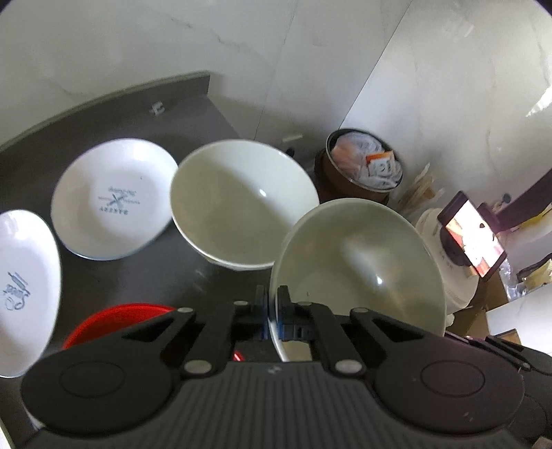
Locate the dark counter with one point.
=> column 104, row 131
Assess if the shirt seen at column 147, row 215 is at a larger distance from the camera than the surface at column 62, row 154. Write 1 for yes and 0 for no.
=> no shirt in this image
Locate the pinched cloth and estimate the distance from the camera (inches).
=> not in frame
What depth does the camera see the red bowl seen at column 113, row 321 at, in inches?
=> ~6.7 inches
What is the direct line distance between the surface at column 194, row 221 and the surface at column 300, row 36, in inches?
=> ~18.4 inches
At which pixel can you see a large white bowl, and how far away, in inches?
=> column 359, row 276, 8.5 inches
